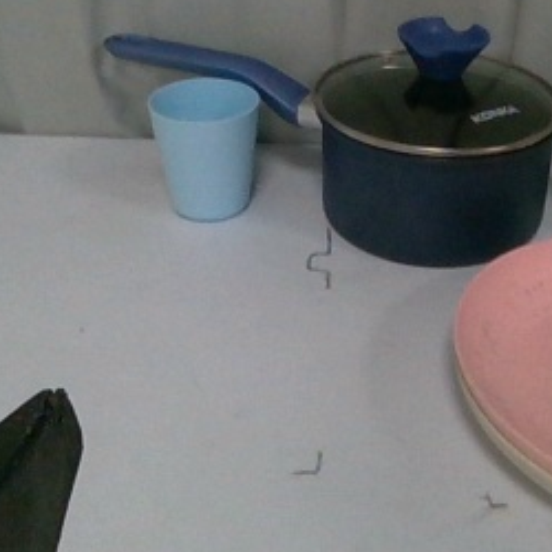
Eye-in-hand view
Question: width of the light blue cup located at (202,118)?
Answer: about 6.3 centimeters

